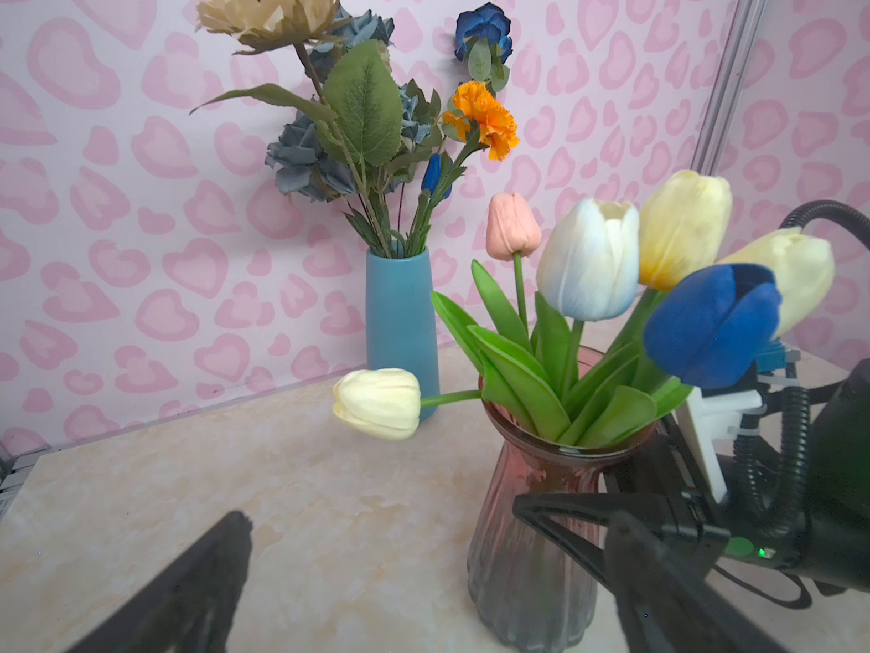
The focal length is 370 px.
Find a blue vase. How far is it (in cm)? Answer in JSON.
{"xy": [402, 324], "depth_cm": 42.7}
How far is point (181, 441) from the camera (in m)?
0.49
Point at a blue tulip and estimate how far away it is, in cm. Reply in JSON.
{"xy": [708, 330], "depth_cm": 13.7}
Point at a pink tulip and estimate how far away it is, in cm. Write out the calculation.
Location: (512, 231)
Endpoints: (513, 194), (513, 254)
Apparent span = 254 − 194 = 60 px
Actual span ≈ 3.9 cm
Depth = focal length × actual span / apparent span = 370 × 3.9 / 60 = 24.1 cm
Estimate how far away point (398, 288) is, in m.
0.41
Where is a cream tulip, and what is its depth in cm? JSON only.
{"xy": [797, 255], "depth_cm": 13.8}
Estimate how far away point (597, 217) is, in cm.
15.9
